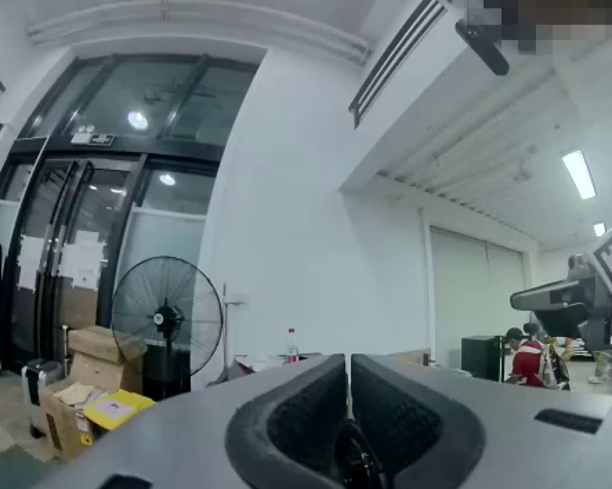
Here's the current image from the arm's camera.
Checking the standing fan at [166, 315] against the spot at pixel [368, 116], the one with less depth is the standing fan at [166, 315].
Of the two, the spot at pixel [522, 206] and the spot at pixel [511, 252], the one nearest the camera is the spot at pixel [522, 206].
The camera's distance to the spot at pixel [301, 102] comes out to 7.4 feet.
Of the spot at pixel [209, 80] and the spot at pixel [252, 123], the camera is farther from the spot at pixel [209, 80].
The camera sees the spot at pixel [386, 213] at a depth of 7.0 feet.
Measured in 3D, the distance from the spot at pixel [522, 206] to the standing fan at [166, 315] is 13.7 feet.
